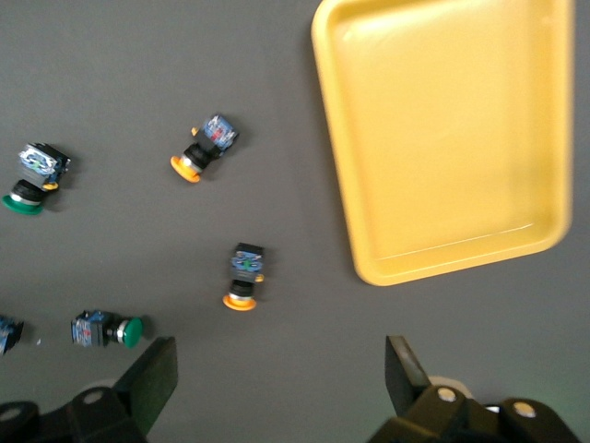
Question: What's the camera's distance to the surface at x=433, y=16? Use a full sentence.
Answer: The distance from the camera to the surface at x=433, y=16 is 38.5 cm.

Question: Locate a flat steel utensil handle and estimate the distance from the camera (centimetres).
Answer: I'd need a view that shows the flat steel utensil handle, and this one doesn't.

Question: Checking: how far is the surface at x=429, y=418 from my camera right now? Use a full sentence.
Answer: From where the picture was taken, the surface at x=429, y=418 is about 9.4 cm away.

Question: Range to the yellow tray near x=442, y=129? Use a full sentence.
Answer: Looking through the camera, the yellow tray near x=442, y=129 is about 42.0 cm away.

